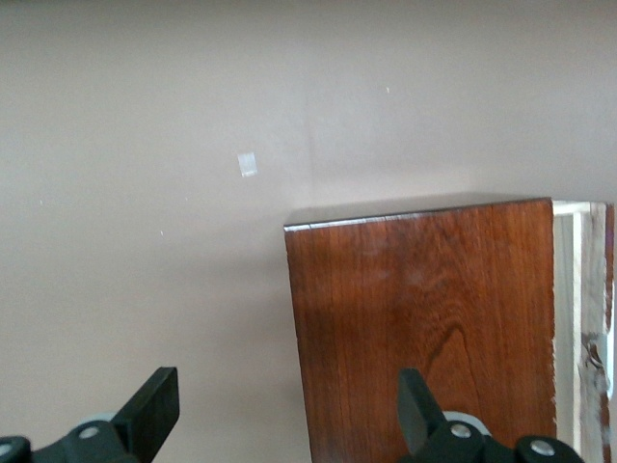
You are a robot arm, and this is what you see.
Operator: From this vantage point, how far off is the box at column 423, row 318? A rough figure will do.
Robot: 365 mm
Operator: How far away from the viewer does point column 367, row 421 sit? A rough figure will do.
Robot: 379 mm
Operator: For this photo, is point column 94, row 430 or point column 102, row 229 closer to the camera?
Robot: point column 94, row 430
